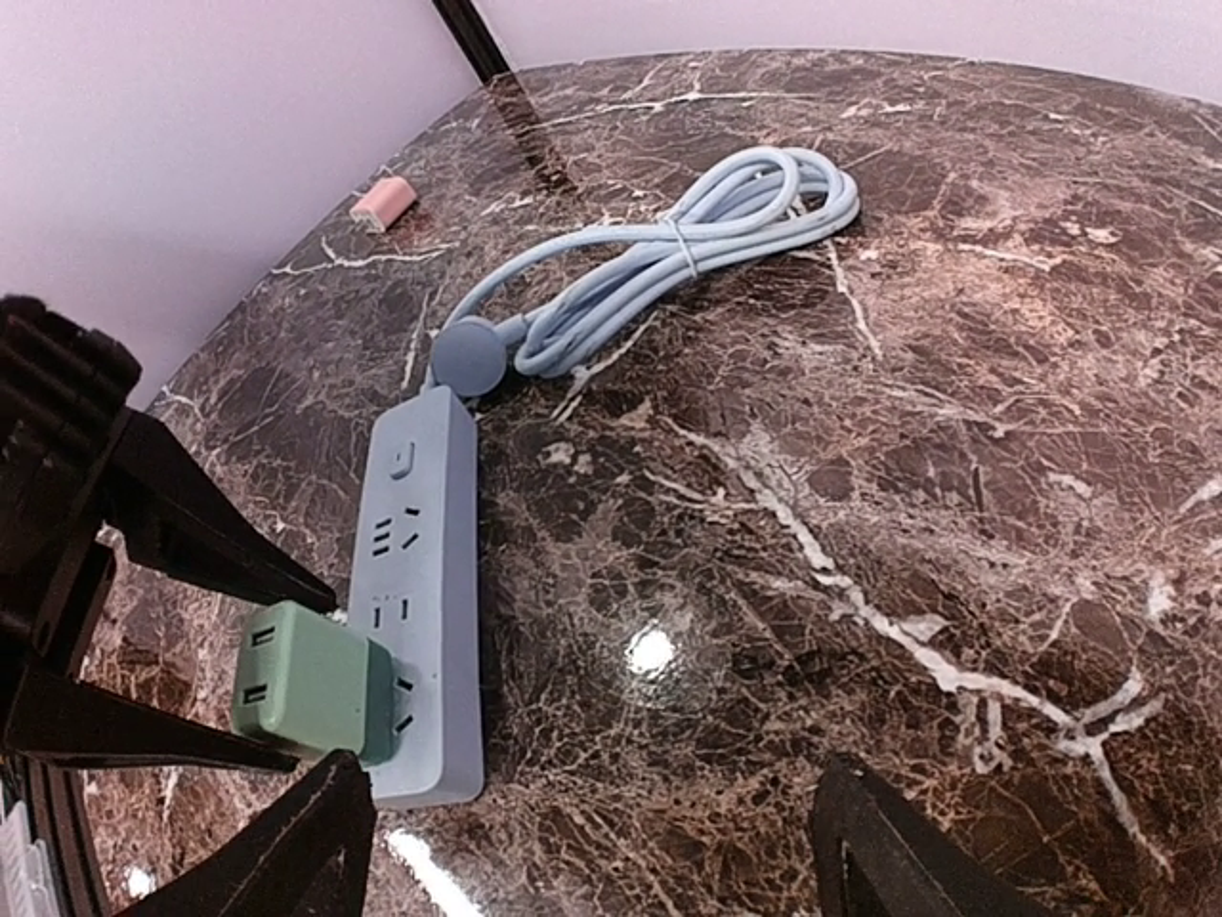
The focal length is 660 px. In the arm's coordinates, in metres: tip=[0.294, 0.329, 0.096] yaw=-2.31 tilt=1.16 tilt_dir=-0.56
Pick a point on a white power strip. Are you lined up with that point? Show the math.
White power strip: at (413, 564)
Where the gripper would land if lowered vertically: (724, 837)
Error right in the image: about -0.097 m
Error up in the image: about 0.096 m
Image right, in the arm's axes = (cos(yaw), sin(yaw)) = (cos(-2.31), sin(-2.31)) = (-0.674, -0.739)
Image up, in the arm's axes = (-sin(yaw), cos(yaw)) = (0.739, -0.674)
Move = error right * image right + error up * image up = -0.097 * (-0.674, -0.739) + 0.096 * (0.739, -0.674) = (0.136, 0.007) m
Target = tip + move = (0.294, 0.329) + (0.136, 0.007) = (0.430, 0.336) m
Length of the move = sqrt(0.136^2 + 0.007^2) = 0.136 m
Lined up (within 0.02 m)? 0.136 >= 0.02, so no
